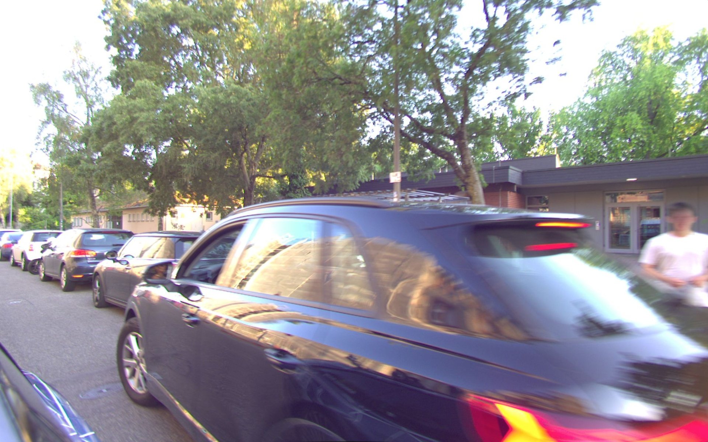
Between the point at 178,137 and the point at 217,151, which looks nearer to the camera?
the point at 217,151

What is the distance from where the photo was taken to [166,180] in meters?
16.2

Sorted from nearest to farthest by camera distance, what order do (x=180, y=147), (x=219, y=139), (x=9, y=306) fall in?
(x=9, y=306) < (x=219, y=139) < (x=180, y=147)

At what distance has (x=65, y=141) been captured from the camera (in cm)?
2553

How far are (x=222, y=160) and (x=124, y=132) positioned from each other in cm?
377

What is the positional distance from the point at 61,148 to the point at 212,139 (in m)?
18.9

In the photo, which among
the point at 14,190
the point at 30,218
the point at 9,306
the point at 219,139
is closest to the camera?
the point at 9,306

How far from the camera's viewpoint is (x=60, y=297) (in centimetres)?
783

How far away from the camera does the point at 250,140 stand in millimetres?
15097

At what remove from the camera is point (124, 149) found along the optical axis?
1334 centimetres

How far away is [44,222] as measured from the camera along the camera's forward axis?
5342 cm

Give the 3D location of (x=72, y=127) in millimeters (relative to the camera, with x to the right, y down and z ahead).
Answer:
(-19095, -6175, 25413)

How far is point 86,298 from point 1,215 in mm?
72558

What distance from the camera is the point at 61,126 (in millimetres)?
24930

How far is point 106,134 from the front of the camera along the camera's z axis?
15.8 metres

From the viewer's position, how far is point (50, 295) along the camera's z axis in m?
8.12

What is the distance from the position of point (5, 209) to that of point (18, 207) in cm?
162

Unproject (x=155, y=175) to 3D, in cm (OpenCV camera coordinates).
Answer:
(-872, -197, 1665)

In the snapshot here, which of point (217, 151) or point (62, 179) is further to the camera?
point (62, 179)

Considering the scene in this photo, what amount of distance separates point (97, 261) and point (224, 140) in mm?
6962

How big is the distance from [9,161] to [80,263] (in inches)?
2768

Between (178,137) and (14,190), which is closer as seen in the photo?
(178,137)

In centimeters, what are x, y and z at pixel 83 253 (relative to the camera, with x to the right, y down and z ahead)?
(-606, 75, 842)
